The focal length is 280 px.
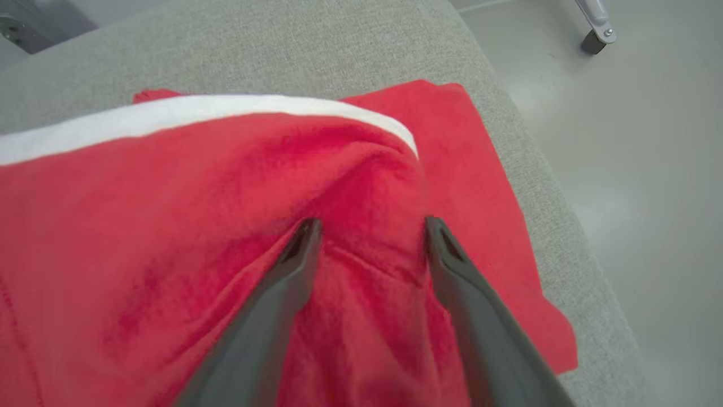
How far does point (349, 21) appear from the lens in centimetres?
20.3

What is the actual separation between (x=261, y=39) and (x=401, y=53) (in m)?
0.098

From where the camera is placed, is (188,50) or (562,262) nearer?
(562,262)

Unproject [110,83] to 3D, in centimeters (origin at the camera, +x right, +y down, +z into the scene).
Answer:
(-16.2, -7.7, 17.4)

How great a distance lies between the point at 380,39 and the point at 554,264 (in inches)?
7.37

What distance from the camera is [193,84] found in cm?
17.6

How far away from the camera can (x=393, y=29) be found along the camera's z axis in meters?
0.203

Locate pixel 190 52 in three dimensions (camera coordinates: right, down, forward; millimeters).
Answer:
(-115, -101, 184)

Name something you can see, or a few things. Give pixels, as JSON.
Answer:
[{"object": "broad white band", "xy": [170, 113]}]

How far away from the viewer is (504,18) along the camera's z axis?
1.922ft

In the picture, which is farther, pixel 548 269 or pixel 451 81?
pixel 451 81

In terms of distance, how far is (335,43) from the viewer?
0.636ft

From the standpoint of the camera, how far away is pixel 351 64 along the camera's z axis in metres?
0.189

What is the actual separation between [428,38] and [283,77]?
0.111 metres

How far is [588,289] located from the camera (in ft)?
0.522

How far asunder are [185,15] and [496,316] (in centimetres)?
26.3

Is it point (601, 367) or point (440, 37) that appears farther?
point (440, 37)

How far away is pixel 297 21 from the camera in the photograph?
199mm
